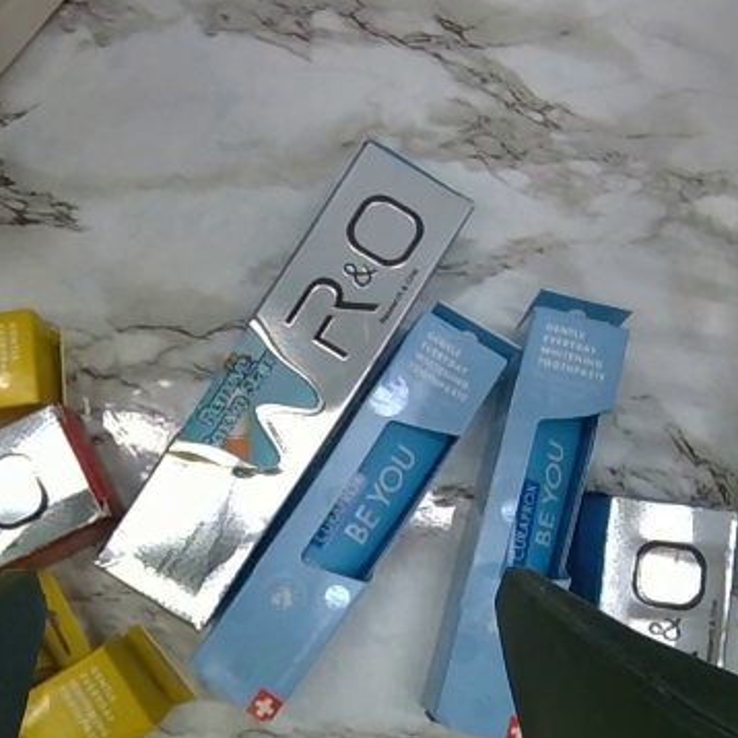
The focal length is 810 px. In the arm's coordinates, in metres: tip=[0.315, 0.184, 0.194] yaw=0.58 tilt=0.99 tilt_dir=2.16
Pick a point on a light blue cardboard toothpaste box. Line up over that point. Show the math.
Light blue cardboard toothpaste box: at (299, 590)
Where the gripper would land: (286, 583)
Error right in the image: about 0.005 m
Error up in the image: about -0.002 m
Image right, in the arm's axes = (cos(yaw), sin(yaw)) = (cos(0.58), sin(0.58)) = (0.836, 0.548)
Image up, in the arm's axes = (-sin(yaw), cos(yaw)) = (-0.548, 0.836)
Move = error right * image right + error up * image up = 0.005 * (0.836, 0.548) + (-0.002) * (-0.548, 0.836) = (0.005, 0.001) m
Goal = tip + move = (0.315, 0.184) + (0.005, 0.001) = (0.320, 0.185) m
Distance to move = sqrt(0.005^2 + 0.001^2) = 0.005 m
Lined up before the move (within 0.02 m)? 0.005 < 0.02, so yes
